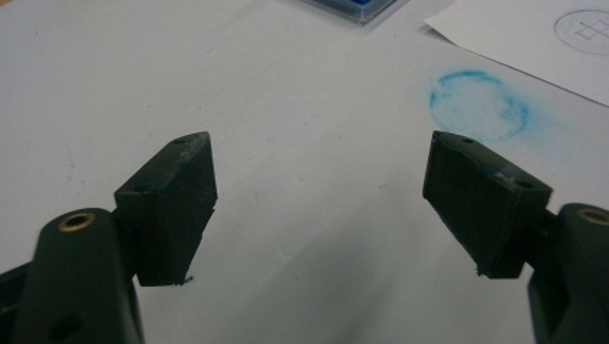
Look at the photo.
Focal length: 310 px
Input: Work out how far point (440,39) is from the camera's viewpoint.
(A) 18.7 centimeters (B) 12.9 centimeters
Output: (A)
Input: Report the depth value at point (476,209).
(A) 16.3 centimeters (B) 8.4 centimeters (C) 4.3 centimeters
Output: (B)
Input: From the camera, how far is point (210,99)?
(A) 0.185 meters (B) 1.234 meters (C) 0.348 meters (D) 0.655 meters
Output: (A)
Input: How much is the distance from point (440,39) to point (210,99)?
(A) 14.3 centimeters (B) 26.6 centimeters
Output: (A)
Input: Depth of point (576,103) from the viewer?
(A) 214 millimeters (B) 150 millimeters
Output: (B)
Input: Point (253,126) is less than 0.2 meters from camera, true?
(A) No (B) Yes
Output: (B)
